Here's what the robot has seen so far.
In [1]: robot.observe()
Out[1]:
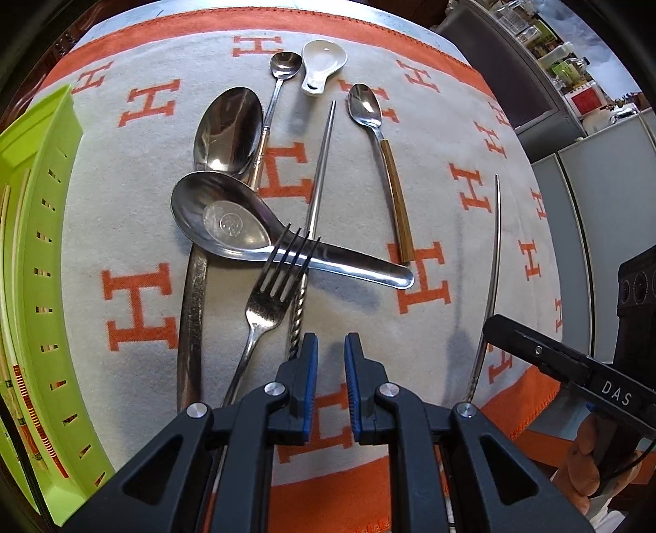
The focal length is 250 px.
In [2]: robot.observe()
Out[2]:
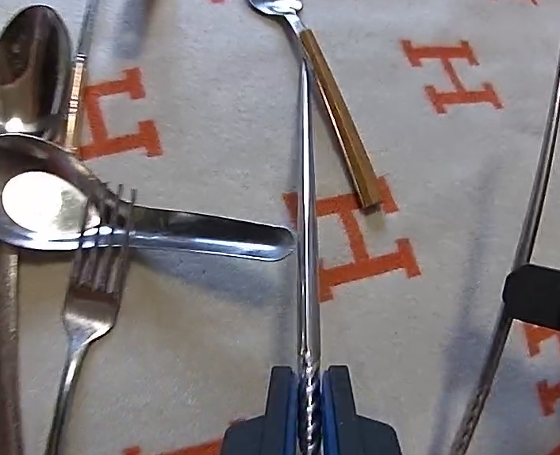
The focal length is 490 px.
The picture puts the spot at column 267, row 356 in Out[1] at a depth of 13 cm.
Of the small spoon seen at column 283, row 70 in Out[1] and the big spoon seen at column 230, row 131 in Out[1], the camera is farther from the small spoon.
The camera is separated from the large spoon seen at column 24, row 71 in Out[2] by 17 cm.
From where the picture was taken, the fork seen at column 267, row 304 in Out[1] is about 13 cm away.
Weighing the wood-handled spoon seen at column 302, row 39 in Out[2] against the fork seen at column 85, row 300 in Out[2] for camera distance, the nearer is the fork.
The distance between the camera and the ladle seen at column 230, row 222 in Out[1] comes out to 12 cm.
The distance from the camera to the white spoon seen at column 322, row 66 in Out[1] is 15 cm.
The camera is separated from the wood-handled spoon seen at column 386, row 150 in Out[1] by 15 cm.
